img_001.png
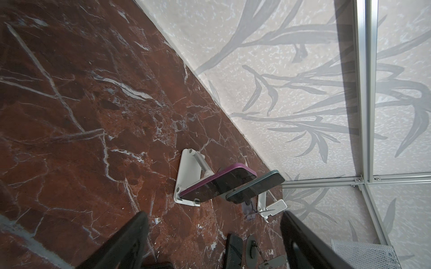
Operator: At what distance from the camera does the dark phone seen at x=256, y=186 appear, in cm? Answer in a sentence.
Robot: From the lens, the dark phone seen at x=256, y=186 is about 37.3 centimeters away.
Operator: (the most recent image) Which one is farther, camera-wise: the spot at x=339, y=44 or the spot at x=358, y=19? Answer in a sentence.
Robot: Looking at the spot at x=339, y=44 and the spot at x=358, y=19, the one further back is the spot at x=339, y=44.
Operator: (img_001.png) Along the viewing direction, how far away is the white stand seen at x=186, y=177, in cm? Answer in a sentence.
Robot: Relative to the camera, the white stand seen at x=186, y=177 sits at a depth of 33.4 centimeters.
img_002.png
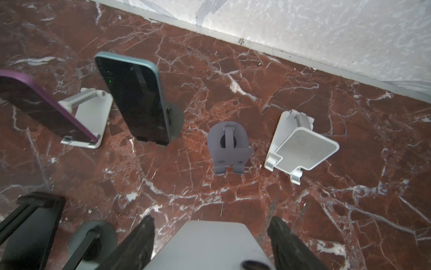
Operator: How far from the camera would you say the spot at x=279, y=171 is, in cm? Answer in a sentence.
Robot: In camera coordinates, the spot at x=279, y=171 has a depth of 29.8 centimeters.
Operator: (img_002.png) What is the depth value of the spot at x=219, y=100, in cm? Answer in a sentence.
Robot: The estimated depth of the spot at x=219, y=100 from the camera is 32.8 centimeters.
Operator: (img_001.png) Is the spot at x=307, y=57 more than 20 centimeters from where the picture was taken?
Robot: yes
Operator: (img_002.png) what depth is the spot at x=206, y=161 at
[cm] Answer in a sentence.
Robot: Along the camera's viewing axis, the spot at x=206, y=161 is 30.1 centimeters out.
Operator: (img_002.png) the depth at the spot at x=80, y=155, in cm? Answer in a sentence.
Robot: The spot at x=80, y=155 is at a depth of 30.2 centimeters.
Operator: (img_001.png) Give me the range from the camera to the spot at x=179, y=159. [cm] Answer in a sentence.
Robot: Relative to the camera, the spot at x=179, y=159 sits at a depth of 34.0 centimeters.
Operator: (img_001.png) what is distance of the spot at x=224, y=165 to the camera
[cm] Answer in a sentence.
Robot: The spot at x=224, y=165 appears at a camera distance of 47.1 centimeters.
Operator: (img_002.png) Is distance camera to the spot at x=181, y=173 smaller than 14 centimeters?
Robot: no
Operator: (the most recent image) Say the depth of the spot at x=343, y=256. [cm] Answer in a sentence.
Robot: The camera depth at the spot at x=343, y=256 is 26.7 centimeters.
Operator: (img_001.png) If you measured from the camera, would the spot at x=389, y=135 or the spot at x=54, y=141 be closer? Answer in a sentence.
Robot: Between the spot at x=389, y=135 and the spot at x=54, y=141, the one closer to the camera is the spot at x=54, y=141.
